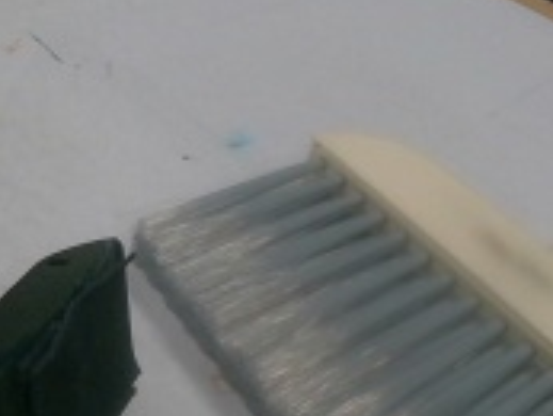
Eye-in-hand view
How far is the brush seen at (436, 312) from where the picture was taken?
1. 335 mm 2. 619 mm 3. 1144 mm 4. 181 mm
4
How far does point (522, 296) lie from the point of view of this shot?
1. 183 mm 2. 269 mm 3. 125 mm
1
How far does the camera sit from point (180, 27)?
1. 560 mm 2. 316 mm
2
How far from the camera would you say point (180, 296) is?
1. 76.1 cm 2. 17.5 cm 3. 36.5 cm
2
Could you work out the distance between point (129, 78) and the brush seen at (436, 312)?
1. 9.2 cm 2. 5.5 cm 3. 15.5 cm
3
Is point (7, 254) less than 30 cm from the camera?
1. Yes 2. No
1
